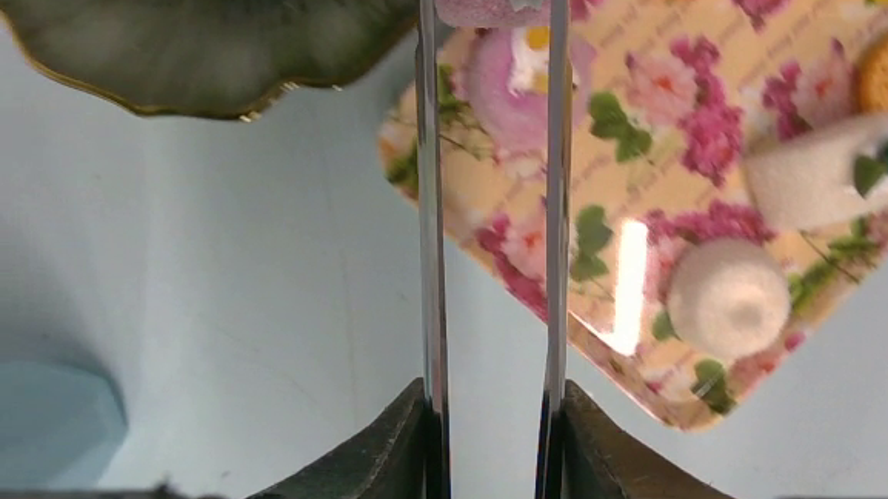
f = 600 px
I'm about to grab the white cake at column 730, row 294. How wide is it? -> approximately 5.3 centimetres
